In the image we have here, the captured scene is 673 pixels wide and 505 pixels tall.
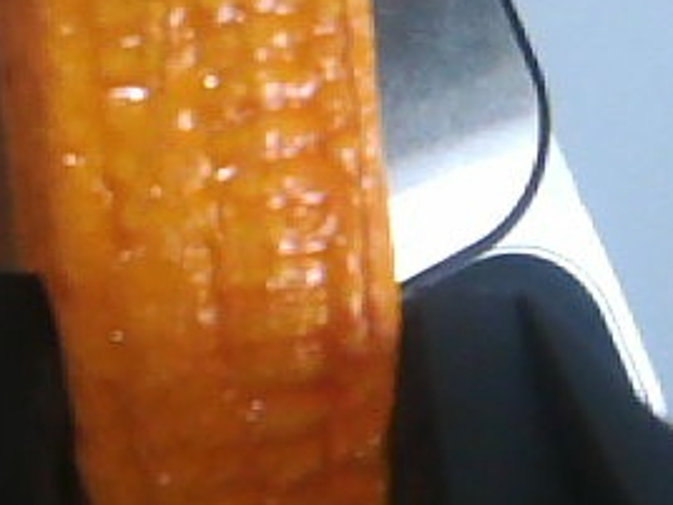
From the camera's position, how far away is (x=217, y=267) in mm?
102

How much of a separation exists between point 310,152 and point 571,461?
31 mm

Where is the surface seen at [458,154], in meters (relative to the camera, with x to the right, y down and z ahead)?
(0.018, -0.014, 0.181)

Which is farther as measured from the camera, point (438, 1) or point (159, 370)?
point (438, 1)

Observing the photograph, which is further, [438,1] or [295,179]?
[438,1]

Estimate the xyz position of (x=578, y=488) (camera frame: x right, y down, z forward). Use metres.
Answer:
(0.017, 0.017, 0.094)

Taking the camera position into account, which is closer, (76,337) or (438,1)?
(76,337)

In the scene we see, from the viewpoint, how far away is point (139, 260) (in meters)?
0.101

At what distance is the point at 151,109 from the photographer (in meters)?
0.100

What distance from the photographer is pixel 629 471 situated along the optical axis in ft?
0.292

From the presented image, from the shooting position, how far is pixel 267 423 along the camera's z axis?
0.343 feet

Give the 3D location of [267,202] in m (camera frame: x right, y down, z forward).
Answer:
(-0.006, -0.004, 0.102)

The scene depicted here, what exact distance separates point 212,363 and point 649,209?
6.14 inches

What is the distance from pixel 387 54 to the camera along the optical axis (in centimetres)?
17.6

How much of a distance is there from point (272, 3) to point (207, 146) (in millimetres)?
13

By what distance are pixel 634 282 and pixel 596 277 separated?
3.6 cm

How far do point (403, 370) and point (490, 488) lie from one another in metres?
0.017

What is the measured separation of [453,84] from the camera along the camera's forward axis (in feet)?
0.591

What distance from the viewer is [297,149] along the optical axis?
0.338 feet

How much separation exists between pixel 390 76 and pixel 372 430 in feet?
0.261

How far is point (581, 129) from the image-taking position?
0.770 ft
